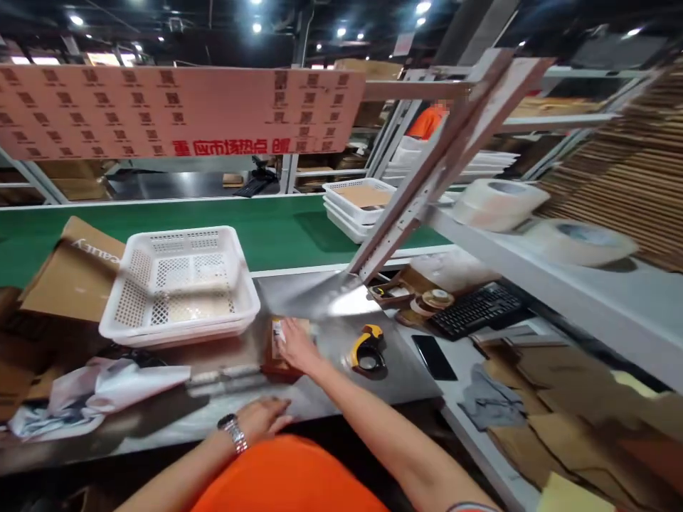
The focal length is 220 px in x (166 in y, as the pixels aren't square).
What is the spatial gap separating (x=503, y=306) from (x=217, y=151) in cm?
221.5

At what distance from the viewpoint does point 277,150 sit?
1.788 feet

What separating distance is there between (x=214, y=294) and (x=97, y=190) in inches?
69.49

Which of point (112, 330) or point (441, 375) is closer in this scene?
point (112, 330)

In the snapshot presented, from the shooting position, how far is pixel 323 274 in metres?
1.178

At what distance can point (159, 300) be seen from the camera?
0.532 meters

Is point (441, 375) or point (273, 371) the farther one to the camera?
point (441, 375)

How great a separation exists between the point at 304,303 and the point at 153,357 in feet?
2.127

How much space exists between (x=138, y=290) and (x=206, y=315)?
21.1 cm

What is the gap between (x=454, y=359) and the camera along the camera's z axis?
997 millimetres

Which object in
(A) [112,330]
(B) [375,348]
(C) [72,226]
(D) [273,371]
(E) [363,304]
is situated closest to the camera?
(A) [112,330]

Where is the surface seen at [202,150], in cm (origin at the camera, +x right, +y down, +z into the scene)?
(-30.8, -32.6, 44.3)

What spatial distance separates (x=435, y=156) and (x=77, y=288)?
112.8 cm

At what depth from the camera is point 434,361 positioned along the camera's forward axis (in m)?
0.948

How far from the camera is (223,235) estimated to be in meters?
0.748

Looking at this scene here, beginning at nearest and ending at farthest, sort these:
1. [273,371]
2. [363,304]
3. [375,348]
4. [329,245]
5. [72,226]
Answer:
1. [72,226]
2. [273,371]
3. [375,348]
4. [363,304]
5. [329,245]

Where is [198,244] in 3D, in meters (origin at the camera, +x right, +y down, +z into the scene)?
(-0.517, -0.054, 0.716)

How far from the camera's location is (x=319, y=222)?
1634 millimetres

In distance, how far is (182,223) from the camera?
1078 millimetres

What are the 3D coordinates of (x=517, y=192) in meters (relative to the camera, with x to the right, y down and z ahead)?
(0.512, -0.263, 0.929)

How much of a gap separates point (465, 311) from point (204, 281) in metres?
1.819

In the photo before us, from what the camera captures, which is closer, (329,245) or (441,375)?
(441,375)

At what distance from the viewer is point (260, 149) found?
1.695 feet
